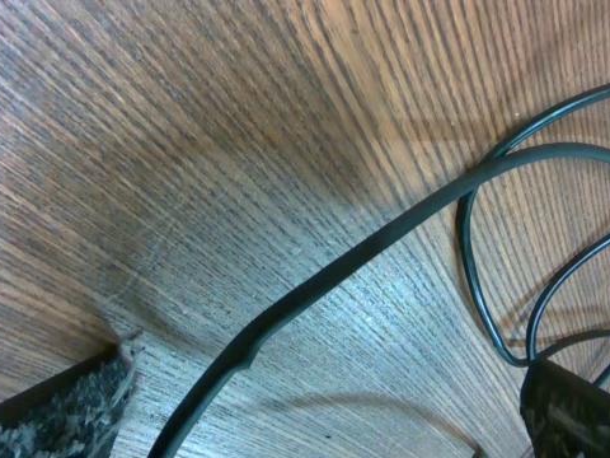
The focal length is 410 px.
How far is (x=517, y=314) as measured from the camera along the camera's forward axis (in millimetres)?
153

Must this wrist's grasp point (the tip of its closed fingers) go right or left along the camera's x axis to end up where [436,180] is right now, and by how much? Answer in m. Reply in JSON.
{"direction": "right", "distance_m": 0.030}

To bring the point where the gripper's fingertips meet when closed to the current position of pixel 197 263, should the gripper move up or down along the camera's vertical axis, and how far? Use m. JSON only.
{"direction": "up", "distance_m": 0.026}

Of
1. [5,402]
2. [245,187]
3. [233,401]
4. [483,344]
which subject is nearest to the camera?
[5,402]

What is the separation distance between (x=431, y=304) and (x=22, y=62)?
118 mm

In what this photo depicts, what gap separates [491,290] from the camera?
13.9 centimetres

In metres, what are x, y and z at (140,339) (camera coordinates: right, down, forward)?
(-0.039, 0.026, 0.099)

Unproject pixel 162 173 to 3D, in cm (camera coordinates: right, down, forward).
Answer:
(-2.8, -1.1, 8.3)

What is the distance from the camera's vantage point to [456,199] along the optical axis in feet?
0.364

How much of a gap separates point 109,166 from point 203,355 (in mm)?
54

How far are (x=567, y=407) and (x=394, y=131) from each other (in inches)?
2.66

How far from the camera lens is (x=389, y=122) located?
0.311 feet

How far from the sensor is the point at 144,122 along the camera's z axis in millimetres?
77

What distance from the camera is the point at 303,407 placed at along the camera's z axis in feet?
0.435

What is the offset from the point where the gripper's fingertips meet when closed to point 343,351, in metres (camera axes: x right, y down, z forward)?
(0.007, 0.004, 0.032)

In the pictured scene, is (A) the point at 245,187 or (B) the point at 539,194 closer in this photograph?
(A) the point at 245,187

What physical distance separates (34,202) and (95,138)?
1.7cm

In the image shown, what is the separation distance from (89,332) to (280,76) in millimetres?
69

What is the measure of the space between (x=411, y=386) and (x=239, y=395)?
0.066 metres

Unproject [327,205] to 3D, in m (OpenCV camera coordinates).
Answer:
(0.006, -0.006, 0.100)

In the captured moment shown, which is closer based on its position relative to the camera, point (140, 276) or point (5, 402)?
point (5, 402)

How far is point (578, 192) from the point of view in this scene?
132 mm

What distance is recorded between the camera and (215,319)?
4.09 inches

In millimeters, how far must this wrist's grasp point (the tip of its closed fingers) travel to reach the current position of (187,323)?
36

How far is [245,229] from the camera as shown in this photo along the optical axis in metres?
0.095

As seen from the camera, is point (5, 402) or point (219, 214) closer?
point (5, 402)

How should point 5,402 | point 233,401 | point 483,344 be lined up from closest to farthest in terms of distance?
point 5,402 → point 233,401 → point 483,344
